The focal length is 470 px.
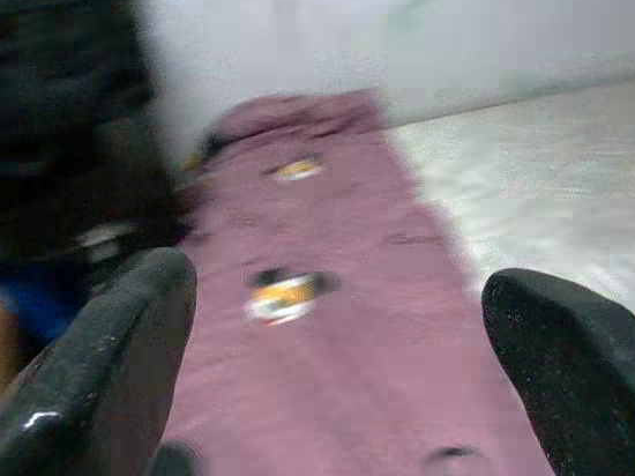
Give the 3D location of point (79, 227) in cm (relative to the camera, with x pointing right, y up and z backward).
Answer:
(-51.7, 2.3, -101.0)

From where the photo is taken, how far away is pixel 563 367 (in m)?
0.073

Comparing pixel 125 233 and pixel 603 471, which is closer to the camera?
pixel 603 471

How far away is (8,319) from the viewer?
780 millimetres

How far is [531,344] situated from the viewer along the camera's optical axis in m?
0.083

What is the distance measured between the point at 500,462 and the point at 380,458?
0.355 feet

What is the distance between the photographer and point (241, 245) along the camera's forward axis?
0.852 meters

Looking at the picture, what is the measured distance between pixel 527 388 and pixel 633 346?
0.087 feet

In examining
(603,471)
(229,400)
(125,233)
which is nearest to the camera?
(603,471)

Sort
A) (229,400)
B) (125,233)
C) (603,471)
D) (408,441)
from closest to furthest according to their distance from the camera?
(603,471)
(408,441)
(229,400)
(125,233)

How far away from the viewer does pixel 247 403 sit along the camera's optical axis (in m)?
0.539

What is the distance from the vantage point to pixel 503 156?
3.395 ft

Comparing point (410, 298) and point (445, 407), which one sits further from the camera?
point (410, 298)

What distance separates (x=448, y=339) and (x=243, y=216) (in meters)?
0.519

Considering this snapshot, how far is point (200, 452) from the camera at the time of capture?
1.621ft

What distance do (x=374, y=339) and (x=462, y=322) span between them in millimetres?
109

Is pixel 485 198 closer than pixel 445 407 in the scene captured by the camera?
No

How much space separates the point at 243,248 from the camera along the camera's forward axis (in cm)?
84.4

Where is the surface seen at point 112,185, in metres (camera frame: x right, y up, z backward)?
(-0.429, 0.109, -0.978)

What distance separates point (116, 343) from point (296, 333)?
1.896 feet

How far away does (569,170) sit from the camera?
3.033 feet

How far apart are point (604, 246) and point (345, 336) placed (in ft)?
1.382

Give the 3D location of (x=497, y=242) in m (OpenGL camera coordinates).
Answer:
(0.291, -0.007, -0.764)
